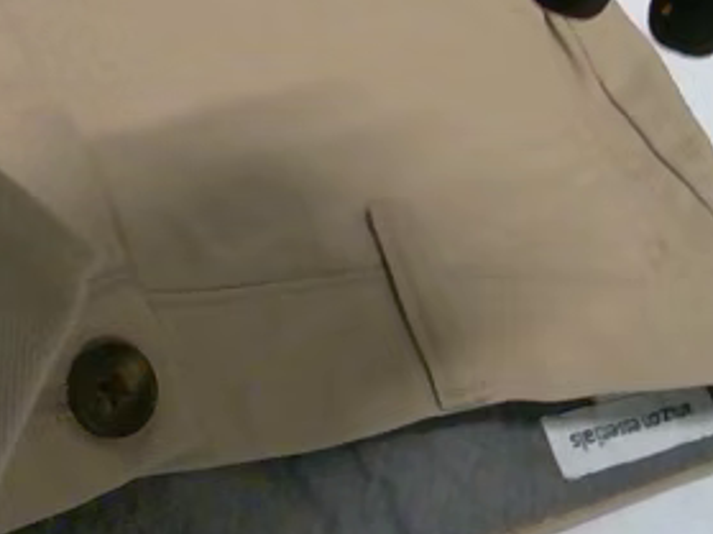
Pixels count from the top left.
Prompt: Given the waistband and the brown button, return the one closer to the camera.
Response: the brown button

Prompt: Not the length, the width: how wide is the brown button?
Response: 18 millimetres

Prompt: How far is the white label from me, looking through this camera?
Response: 275 millimetres

